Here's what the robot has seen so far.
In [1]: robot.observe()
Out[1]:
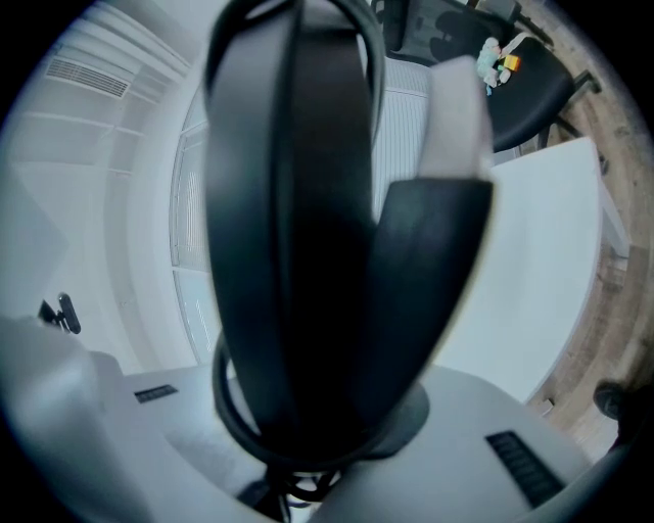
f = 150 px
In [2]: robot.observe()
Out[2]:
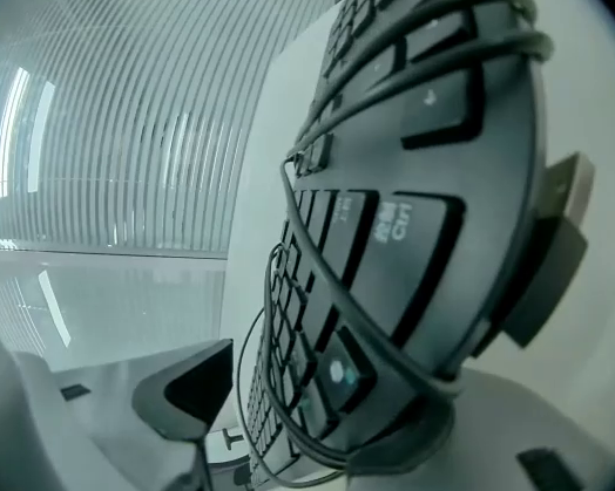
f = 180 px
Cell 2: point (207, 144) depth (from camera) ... 30.6 centimeters
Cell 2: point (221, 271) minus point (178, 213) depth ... 8.7 centimeters
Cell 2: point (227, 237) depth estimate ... 39.8 centimeters
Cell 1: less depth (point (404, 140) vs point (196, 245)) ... Point (404, 140)
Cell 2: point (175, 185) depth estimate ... 29.9 centimeters
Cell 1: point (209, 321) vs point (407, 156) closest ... Point (407, 156)
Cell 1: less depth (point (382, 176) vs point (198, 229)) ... Point (382, 176)
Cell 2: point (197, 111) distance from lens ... 27.0 centimeters
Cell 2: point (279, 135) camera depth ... 20.2 centimeters
